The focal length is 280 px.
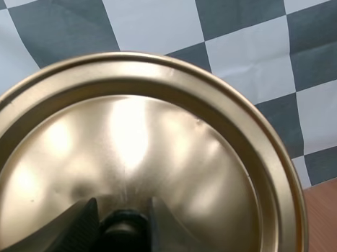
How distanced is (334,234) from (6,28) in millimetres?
723

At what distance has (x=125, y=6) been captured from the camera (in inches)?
19.76

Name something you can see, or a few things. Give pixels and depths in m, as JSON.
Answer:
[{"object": "lid", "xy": [133, 124], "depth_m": 0.148}]

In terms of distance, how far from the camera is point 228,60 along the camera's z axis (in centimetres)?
55.7

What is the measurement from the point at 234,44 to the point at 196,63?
0.080 meters

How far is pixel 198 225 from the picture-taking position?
142 millimetres

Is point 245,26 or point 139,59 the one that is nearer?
point 139,59

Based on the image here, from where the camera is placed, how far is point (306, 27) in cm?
54.4

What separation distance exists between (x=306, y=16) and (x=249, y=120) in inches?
19.18

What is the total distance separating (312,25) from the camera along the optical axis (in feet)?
1.780

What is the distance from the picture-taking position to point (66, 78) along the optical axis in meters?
0.145

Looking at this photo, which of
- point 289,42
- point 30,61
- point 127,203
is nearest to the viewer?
point 127,203

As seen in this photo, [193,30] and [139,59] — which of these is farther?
[193,30]

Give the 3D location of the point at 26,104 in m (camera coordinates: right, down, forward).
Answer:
(-0.073, -0.011, 0.141)

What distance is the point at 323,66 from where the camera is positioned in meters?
0.575

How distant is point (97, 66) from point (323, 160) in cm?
64.4

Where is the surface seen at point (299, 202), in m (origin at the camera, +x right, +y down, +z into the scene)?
(0.065, 0.039, 0.142)

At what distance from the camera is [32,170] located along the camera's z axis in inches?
5.61
